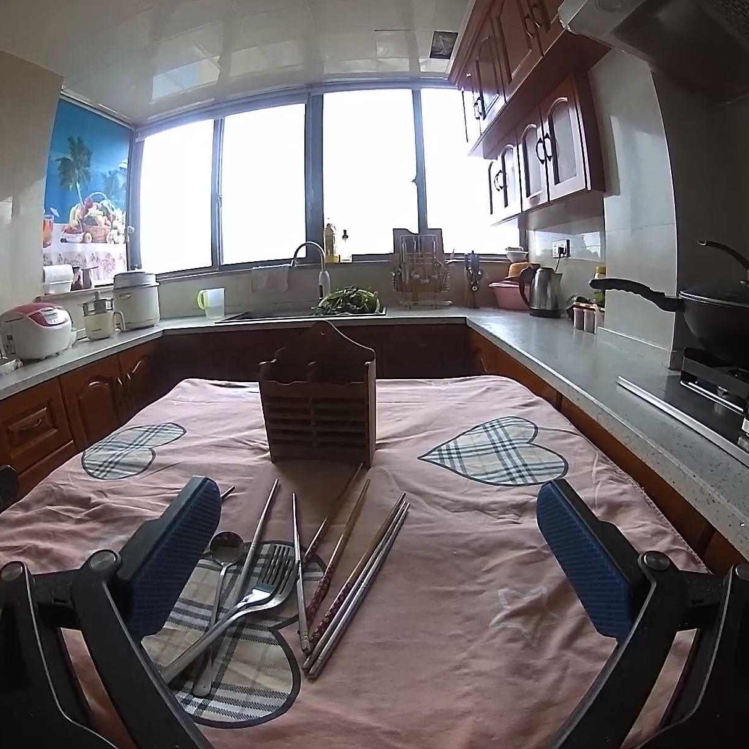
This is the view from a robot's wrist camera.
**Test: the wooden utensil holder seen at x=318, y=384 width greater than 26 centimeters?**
no

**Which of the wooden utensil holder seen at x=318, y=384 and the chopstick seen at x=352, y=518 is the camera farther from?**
the wooden utensil holder

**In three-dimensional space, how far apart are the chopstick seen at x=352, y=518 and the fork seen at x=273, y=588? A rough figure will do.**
12 centimeters

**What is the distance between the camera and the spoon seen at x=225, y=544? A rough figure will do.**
32 centimeters

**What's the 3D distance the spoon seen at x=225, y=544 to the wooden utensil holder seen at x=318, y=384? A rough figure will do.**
22 centimeters

